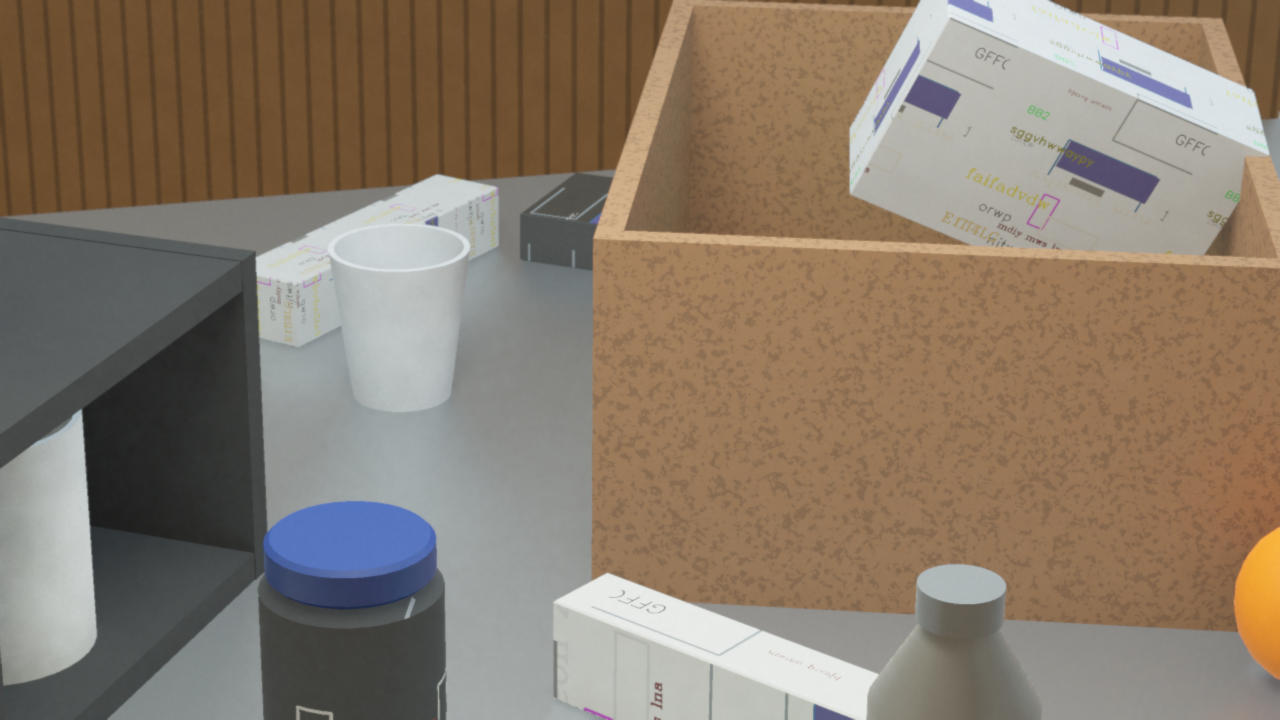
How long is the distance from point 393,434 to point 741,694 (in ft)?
1.23

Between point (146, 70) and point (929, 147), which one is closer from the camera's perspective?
point (929, 147)

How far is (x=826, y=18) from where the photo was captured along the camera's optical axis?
61.42 inches

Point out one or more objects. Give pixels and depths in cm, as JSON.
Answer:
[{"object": "cup", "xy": [400, 311], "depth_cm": 143.5}]

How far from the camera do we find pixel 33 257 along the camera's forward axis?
1228mm

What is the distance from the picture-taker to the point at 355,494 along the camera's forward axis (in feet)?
4.49

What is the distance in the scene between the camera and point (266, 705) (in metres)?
1.02

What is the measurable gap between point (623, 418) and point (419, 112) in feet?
8.74

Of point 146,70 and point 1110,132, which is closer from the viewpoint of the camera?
point 1110,132

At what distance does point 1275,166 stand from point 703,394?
75.5 cm

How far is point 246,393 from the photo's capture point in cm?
124.9

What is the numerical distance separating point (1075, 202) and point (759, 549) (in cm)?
23.7

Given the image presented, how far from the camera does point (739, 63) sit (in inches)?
61.98

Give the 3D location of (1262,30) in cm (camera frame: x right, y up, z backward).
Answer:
(79.8, 42.2, -364.2)

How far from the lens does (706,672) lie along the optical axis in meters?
1.12

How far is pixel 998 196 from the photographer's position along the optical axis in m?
1.34

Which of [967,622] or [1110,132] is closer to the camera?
[967,622]

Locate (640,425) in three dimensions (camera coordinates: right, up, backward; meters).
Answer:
(0.000, -0.029, -1.237)
